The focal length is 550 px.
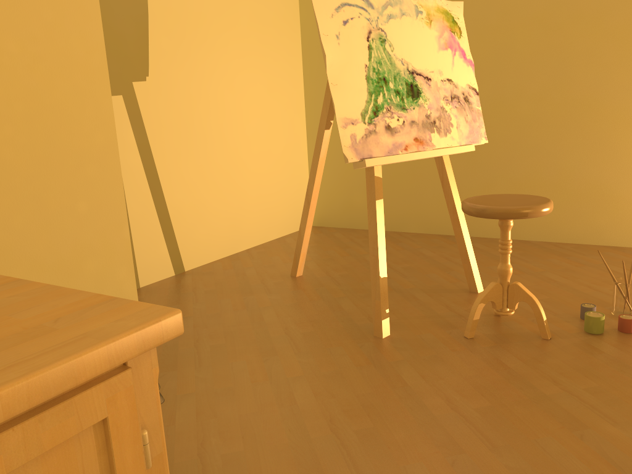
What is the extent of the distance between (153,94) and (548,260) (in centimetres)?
253

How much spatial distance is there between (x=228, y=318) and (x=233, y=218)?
53.5 inches

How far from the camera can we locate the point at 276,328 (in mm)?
2450

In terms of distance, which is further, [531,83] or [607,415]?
[531,83]

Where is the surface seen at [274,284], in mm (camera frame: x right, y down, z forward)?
(-237, 269, 3116)

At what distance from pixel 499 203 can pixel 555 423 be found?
0.93 metres

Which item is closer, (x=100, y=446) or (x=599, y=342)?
(x=100, y=446)

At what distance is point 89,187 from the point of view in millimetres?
1282

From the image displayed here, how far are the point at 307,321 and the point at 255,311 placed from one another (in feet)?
1.00

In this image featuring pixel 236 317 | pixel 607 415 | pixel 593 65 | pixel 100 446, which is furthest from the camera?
pixel 593 65

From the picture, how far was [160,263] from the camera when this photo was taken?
3315 mm

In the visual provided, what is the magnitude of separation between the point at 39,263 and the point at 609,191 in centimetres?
337

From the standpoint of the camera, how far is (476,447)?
4.96 ft

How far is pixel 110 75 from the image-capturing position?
2925 millimetres

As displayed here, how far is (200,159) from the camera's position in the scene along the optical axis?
3.54 m

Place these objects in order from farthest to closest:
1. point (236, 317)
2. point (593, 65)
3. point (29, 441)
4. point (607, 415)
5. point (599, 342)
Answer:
point (593, 65) → point (236, 317) → point (599, 342) → point (607, 415) → point (29, 441)

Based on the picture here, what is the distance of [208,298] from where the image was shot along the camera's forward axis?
2.93 meters

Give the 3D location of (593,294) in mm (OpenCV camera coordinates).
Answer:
(1351, 278, 2664)

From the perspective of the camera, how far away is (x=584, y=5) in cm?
333

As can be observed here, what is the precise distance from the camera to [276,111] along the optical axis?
165 inches

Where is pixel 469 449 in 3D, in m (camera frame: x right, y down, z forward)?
(0.42, 0.58, 1.51)

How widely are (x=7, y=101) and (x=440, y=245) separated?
10.1ft

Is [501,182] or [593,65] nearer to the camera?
[593,65]
